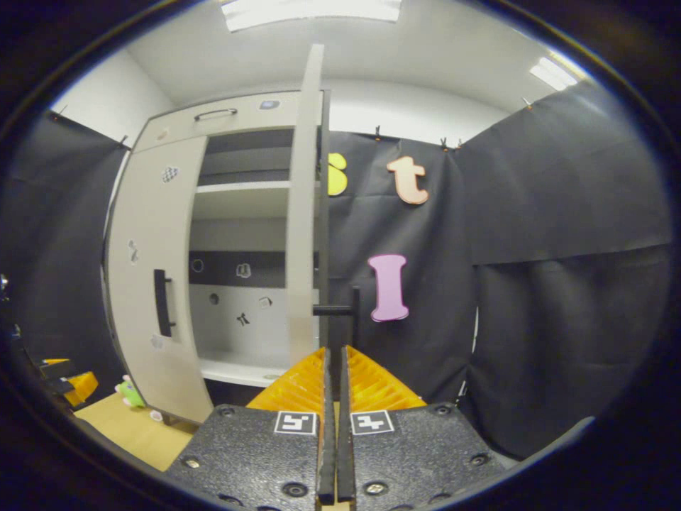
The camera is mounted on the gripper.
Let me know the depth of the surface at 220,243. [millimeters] Approximately 634 mm
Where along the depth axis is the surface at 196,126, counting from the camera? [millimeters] Approximately 376 mm
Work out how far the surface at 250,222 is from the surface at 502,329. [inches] Approximately 43.4 in
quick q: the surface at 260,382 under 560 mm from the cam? Yep
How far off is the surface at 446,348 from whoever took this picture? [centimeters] Approximately 91.6 cm
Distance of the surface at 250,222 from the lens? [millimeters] Approximately 640 mm
